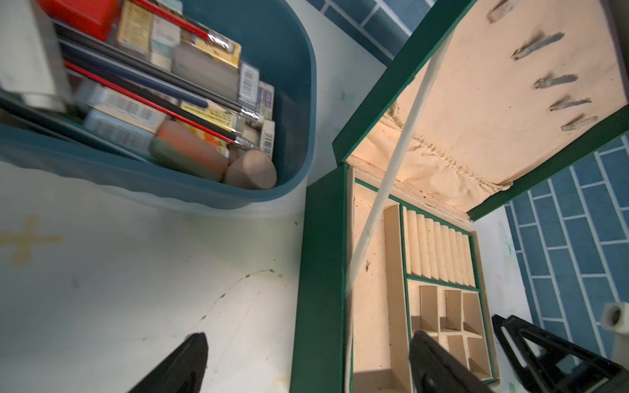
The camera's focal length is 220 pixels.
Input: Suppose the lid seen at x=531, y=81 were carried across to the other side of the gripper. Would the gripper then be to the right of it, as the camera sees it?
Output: Yes
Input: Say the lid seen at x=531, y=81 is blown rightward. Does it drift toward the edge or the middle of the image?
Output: The edge
